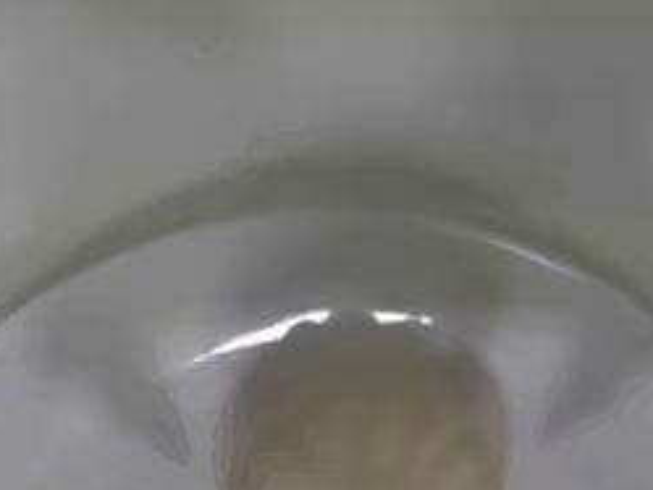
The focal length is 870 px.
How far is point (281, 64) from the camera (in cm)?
26.7
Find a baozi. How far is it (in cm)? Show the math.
Position in the image: (360, 472)
Opposite edges: (216, 474), (507, 474)
Size in pixels = 507 − 216 = 291 px
Physical size ≈ 8.9 cm
Depth = focal length × physical size ÷ size in pixels = 870 × 8.9 ÷ 291 = 26.6 cm
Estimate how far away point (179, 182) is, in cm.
26.3
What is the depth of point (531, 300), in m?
0.260
